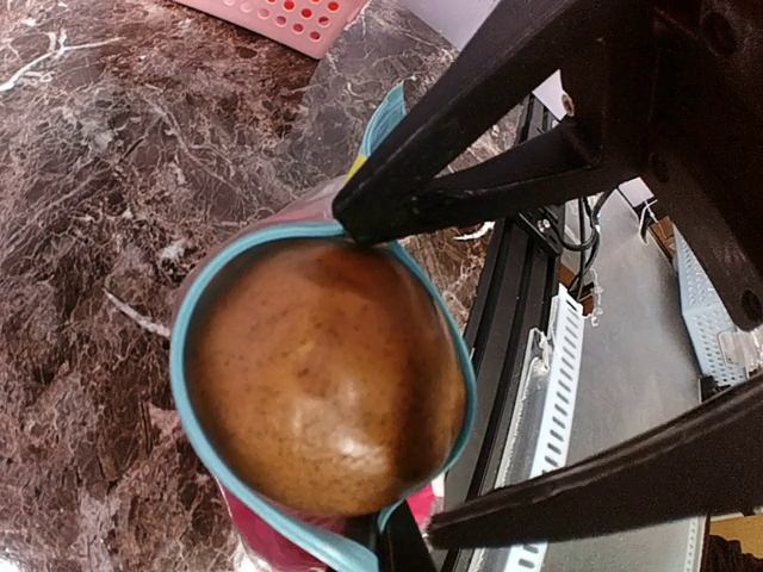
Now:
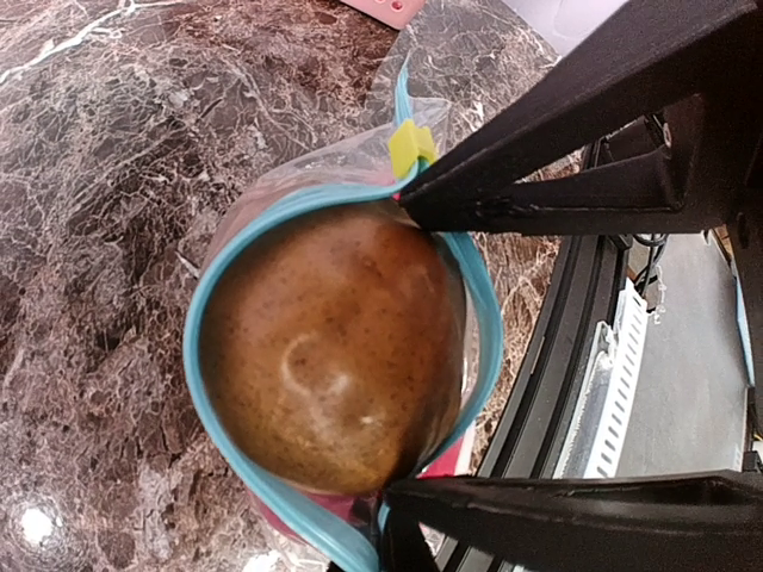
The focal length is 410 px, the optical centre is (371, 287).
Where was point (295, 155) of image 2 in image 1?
[213, 189]
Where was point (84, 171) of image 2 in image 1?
[16, 213]
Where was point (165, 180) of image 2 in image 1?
[91, 219]
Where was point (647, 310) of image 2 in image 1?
[583, 313]
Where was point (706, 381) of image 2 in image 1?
[653, 377]
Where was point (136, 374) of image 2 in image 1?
[71, 406]
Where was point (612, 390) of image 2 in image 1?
[550, 394]
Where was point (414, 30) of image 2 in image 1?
[334, 58]
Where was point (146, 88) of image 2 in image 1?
[73, 131]
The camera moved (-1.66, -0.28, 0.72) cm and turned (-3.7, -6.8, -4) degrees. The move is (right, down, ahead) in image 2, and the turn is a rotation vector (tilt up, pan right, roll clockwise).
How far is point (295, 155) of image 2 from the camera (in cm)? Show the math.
Same point in image 1: (213, 189)
Lens distortion: too large to triangulate
Depth by eye: about 20.4 cm
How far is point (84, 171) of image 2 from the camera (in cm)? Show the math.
Same point in image 1: (16, 213)
Lens distortion: too large to triangulate
Depth by eye: about 15.1 cm
